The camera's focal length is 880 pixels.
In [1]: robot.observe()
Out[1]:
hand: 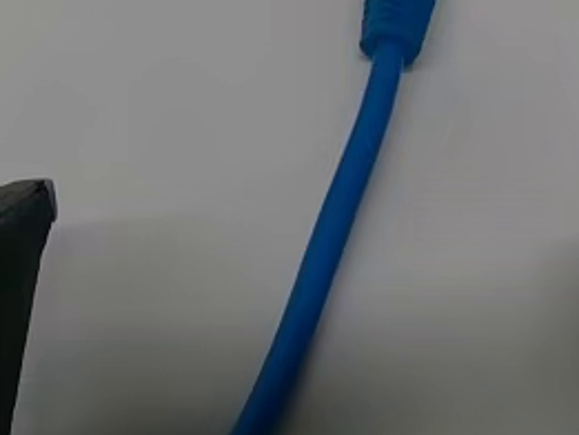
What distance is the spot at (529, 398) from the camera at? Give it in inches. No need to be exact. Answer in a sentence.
Measured from the camera, the spot at (529, 398) is 5 in away.
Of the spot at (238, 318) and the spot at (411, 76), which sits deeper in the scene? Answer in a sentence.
Between the spot at (238, 318) and the spot at (411, 76), the one lying at greater depth is the spot at (411, 76).
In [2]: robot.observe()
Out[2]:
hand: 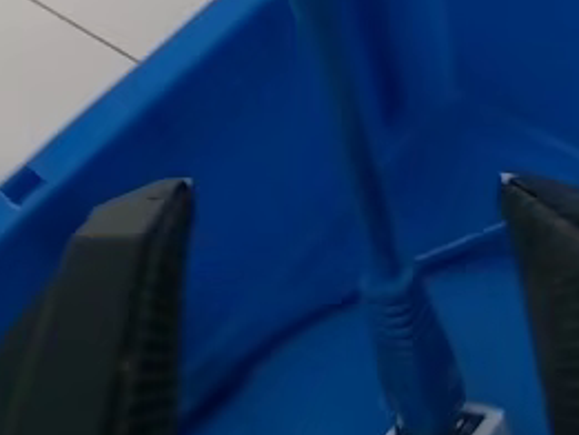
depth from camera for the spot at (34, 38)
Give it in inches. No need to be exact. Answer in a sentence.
The spot at (34, 38) is at a depth of 13 in.
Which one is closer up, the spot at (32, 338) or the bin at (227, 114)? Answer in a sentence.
Looking at the spot at (32, 338) and the bin at (227, 114), what sits nearer the lens is the spot at (32, 338).
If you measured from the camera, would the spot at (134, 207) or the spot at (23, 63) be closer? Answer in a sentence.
Between the spot at (134, 207) and the spot at (23, 63), the one closer to the camera is the spot at (134, 207).
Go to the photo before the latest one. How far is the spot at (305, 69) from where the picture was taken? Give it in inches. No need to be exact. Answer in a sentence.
Seen from the camera, the spot at (305, 69) lies at a depth of 6 in.
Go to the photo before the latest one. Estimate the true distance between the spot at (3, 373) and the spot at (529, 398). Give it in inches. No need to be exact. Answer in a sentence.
Between the spot at (3, 373) and the spot at (529, 398), the distance is 3 in.
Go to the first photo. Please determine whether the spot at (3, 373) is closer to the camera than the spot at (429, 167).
yes
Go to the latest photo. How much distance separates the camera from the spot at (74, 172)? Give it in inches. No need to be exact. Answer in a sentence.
Relative to the camera, the spot at (74, 172) sits at a depth of 7 in.
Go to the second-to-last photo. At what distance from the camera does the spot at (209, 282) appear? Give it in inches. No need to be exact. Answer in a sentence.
Along the camera's viewing axis, the spot at (209, 282) is 5 in out.
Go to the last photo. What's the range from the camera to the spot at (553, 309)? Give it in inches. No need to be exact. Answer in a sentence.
The depth of the spot at (553, 309) is 3 in.
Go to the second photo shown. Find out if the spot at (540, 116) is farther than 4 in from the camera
yes
